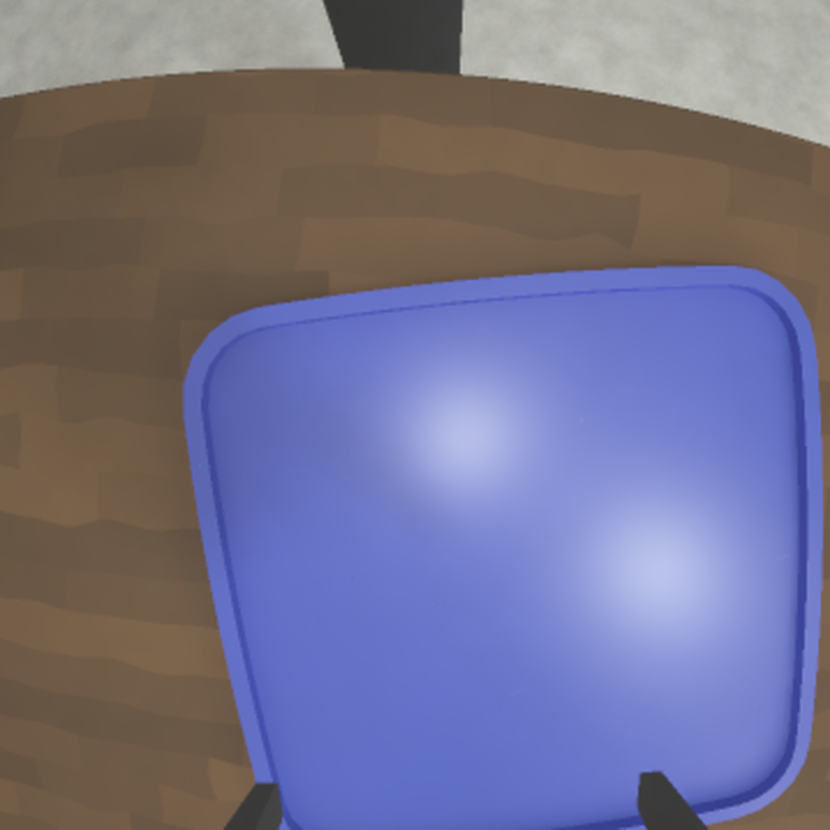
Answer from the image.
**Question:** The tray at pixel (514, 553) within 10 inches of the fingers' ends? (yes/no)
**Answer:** yes

